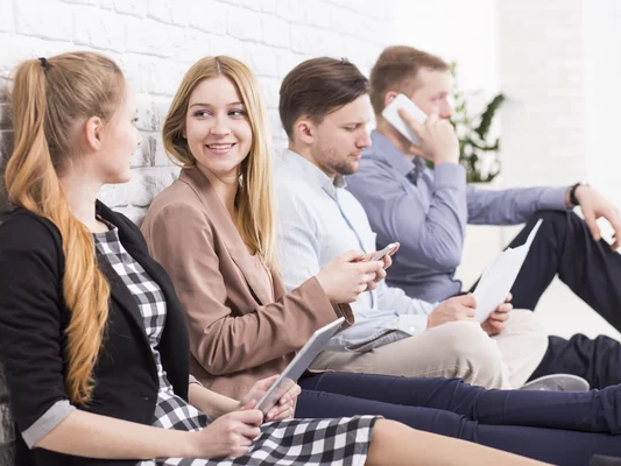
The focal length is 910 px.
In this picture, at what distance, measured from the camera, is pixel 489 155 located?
7.13 m

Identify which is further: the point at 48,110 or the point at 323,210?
the point at 323,210

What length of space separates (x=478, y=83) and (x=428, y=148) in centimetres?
471

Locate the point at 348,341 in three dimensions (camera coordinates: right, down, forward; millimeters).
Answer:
(98, 277, 2323)

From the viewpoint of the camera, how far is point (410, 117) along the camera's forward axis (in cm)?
307

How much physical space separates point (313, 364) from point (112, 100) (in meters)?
1.02

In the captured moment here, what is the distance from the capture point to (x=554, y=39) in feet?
19.6

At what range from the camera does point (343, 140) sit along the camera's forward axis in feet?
8.31

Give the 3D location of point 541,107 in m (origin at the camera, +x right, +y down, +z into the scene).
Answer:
(1.53, -0.83, 6.08)

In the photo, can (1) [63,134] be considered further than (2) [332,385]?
No

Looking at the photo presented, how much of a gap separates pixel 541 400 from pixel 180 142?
0.98 meters

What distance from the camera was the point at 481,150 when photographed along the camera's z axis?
658 cm

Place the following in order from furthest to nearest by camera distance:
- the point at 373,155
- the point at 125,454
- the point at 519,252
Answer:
1. the point at 373,155
2. the point at 519,252
3. the point at 125,454

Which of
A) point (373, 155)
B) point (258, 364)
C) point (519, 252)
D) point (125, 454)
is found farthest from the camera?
point (373, 155)

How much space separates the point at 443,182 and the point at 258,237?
96 cm

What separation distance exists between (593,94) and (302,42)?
382 centimetres

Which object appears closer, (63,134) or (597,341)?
(63,134)

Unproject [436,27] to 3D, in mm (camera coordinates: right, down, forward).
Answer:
(1029, -1681, 7484)

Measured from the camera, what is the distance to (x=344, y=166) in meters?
2.56

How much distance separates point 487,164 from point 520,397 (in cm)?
541

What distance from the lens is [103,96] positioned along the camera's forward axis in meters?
1.62

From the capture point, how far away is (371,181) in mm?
2889

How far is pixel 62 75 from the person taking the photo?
1.59m
